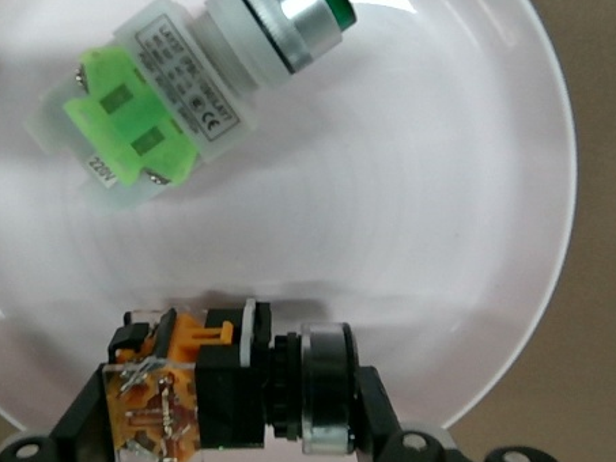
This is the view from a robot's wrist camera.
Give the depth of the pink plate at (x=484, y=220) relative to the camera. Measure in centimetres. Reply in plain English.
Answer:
From the viewpoint of this photo, the pink plate at (x=484, y=220) is 16.1 cm away.
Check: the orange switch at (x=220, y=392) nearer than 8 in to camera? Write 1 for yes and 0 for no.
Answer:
1
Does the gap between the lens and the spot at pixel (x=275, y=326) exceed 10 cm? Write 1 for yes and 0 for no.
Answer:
1
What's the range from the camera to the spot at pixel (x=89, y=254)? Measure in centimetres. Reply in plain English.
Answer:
The range from the camera to the spot at pixel (x=89, y=254) is 15.9 cm.
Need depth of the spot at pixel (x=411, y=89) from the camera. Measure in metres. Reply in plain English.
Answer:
In camera coordinates, the spot at pixel (x=411, y=89) has a depth of 0.147 m.
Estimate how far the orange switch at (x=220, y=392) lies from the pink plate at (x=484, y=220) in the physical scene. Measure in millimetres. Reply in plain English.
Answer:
The distance from the pink plate at (x=484, y=220) to the orange switch at (x=220, y=392) is 90 mm.
